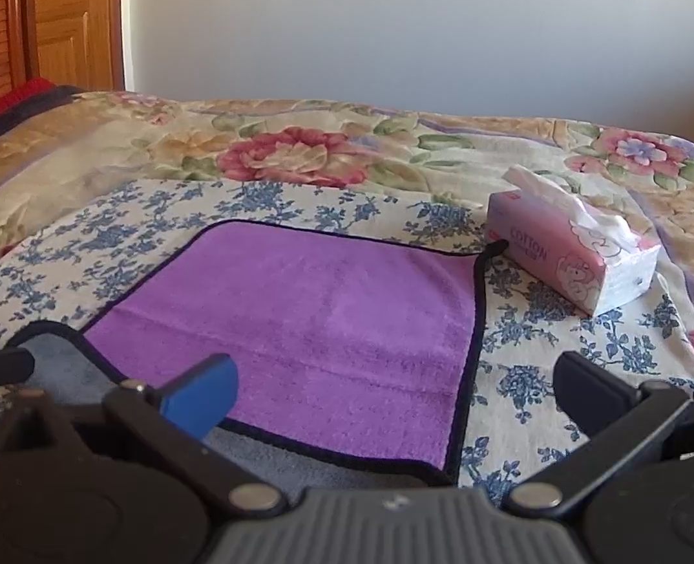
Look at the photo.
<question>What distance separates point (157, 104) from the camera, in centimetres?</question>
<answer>I'd say 103.2 cm.</answer>
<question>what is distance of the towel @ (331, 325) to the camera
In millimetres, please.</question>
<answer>I'd say 368 mm.</answer>
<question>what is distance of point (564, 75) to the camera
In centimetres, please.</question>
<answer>144.7 cm or so.</answer>
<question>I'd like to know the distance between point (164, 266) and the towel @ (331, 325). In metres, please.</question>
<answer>approx 0.184 m</answer>
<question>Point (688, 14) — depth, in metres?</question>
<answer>It's roughly 1.167 m from the lens.</answer>
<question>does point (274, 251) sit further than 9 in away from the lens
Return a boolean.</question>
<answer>true</answer>
